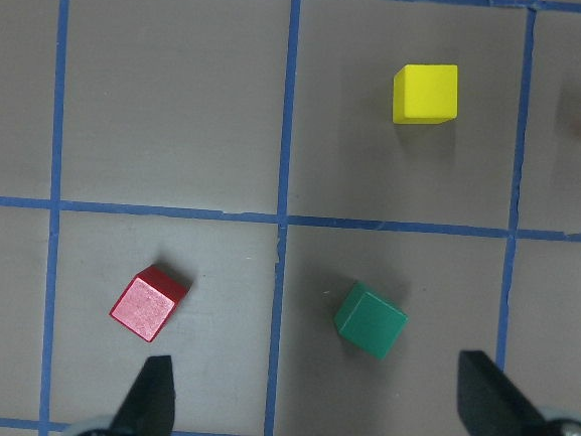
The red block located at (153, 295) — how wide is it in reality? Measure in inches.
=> I'd put it at 1.9 inches.
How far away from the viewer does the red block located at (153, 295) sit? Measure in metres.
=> Close to 0.441 metres.
